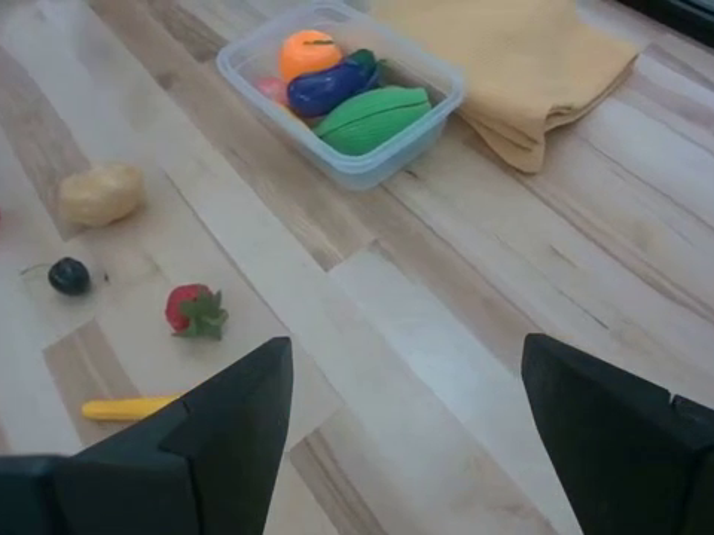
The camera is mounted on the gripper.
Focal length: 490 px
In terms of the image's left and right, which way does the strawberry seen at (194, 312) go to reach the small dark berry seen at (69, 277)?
Left.
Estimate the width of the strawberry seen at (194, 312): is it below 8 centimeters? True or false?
True.
